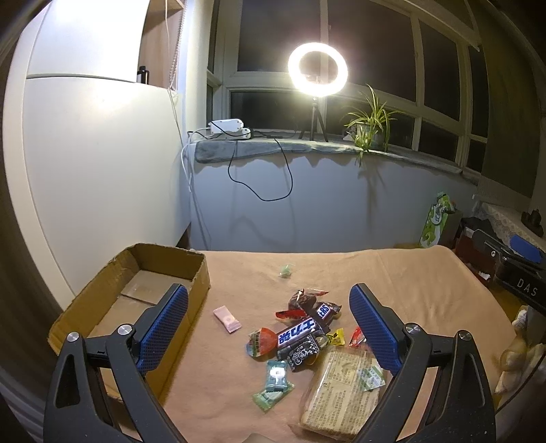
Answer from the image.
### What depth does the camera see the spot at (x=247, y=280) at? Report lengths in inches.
14.3 in

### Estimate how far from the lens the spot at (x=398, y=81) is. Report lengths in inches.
46.6 in

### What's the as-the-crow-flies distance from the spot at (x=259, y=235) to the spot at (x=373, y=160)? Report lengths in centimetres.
57.7 cm

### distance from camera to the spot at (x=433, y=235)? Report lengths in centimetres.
80.3 cm

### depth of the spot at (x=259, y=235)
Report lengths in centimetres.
89.0 cm

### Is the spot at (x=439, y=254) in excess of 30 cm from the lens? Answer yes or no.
Yes

